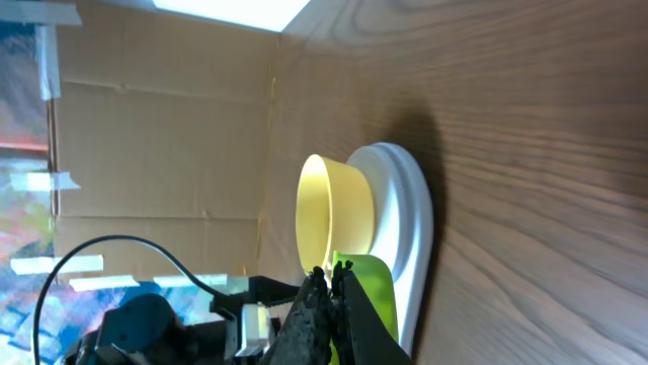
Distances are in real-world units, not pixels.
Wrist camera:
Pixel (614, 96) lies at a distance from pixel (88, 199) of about 114.0cm.
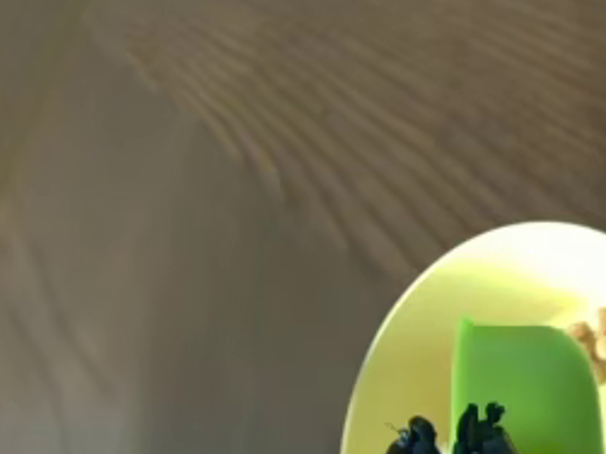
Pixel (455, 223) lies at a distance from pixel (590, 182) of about 6.7cm.
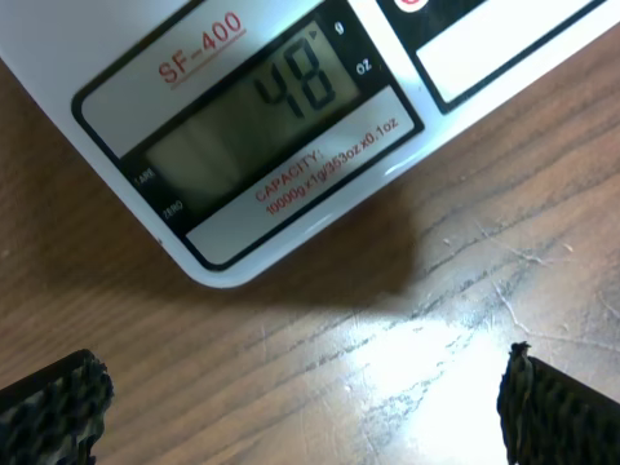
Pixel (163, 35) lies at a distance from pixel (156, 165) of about 3.0cm.
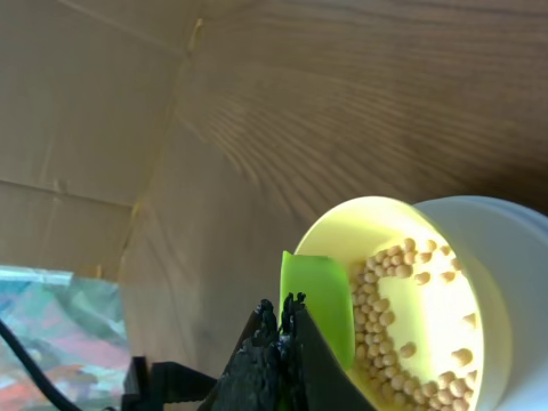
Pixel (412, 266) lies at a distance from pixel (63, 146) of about 79.5cm.
